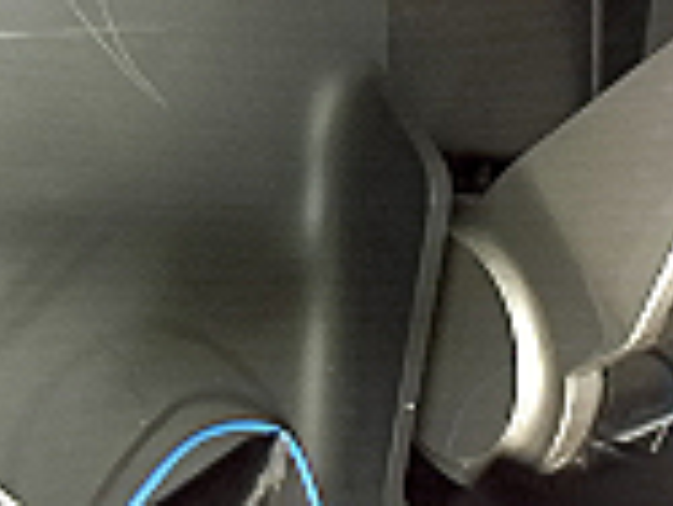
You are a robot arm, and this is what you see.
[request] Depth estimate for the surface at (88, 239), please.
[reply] 168 millimeters
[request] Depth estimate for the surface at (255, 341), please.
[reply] 203 millimeters
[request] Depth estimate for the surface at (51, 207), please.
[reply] 160 millimeters
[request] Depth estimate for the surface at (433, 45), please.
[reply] 255 millimeters
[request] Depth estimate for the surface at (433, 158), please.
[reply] 184 millimeters
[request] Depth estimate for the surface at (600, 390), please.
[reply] 166 millimeters
